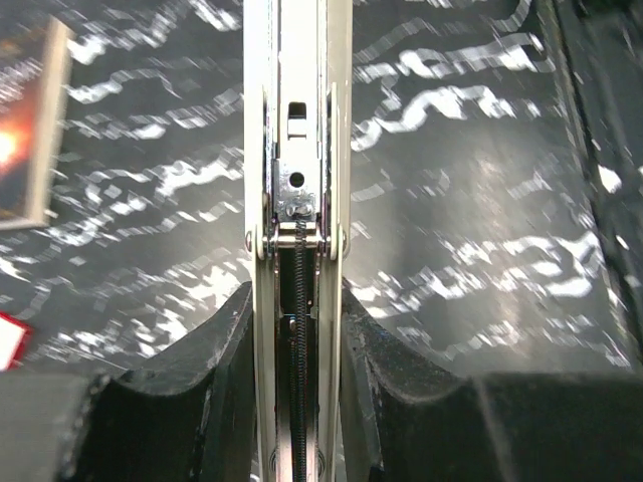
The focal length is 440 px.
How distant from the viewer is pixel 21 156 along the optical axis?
0.40 meters

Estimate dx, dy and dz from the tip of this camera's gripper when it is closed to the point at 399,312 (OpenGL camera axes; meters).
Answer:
(0.064, -0.033, -0.166)

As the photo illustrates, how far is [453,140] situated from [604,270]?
137 mm

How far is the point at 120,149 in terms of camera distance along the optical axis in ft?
1.30

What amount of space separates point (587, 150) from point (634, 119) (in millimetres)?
38

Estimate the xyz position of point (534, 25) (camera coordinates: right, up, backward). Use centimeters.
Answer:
(16.6, 16.8, -34.4)

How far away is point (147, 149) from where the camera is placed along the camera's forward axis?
390 millimetres

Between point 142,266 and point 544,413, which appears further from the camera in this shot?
point 142,266

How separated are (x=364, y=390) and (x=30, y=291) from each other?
40.9 cm

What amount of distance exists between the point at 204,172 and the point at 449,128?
20.5cm

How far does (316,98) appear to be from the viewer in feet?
0.37

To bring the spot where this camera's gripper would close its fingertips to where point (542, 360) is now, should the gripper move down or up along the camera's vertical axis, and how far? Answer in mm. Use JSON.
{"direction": "down", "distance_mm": 60}

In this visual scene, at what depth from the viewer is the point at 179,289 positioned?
35.3 centimetres

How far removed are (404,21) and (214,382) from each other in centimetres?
37.1

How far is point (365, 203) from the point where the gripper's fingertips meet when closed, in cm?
20.0

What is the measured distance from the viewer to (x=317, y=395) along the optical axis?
0.12 m

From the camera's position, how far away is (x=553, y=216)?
30.9 centimetres

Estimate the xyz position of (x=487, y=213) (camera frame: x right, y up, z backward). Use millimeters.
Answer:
(120, 20, -319)

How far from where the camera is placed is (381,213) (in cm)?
33.4

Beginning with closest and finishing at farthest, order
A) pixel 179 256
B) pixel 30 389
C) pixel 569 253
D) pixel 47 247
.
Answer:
1. pixel 30 389
2. pixel 569 253
3. pixel 179 256
4. pixel 47 247

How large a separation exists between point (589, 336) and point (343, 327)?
0.25 m

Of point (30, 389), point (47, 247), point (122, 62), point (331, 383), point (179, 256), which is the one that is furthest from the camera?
point (122, 62)

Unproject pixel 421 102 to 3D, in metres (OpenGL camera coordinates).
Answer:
(0.079, 0.109, -0.348)

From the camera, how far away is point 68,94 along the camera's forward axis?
42.4 cm

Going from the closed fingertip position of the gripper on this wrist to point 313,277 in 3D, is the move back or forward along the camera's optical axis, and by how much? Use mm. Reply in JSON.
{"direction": "back", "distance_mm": 29}

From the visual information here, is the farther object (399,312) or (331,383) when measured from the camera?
(399,312)
